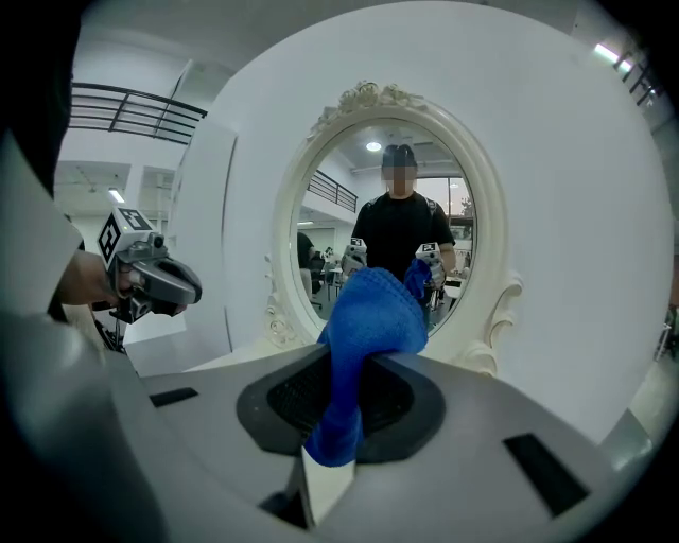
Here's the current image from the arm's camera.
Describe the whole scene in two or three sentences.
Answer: A gripper holds a blue cloth in front of an oval mirror with an ornate cream frame, set against a white surface. The mirror reflects a person in a black T-shirt and dark cap holding two hand-held devices. Another such device is held by a hand at the left, and a dark railing is visible on an upper level behind.
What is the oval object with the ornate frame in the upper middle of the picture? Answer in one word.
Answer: Mirror
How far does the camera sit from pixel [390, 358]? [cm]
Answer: 8.2 cm
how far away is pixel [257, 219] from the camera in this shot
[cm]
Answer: 58.5 cm
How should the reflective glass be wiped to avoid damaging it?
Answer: Gently, with a soft, clean cloth
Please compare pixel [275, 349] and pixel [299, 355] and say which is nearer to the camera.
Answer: pixel [299, 355]
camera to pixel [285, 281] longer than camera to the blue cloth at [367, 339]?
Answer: yes
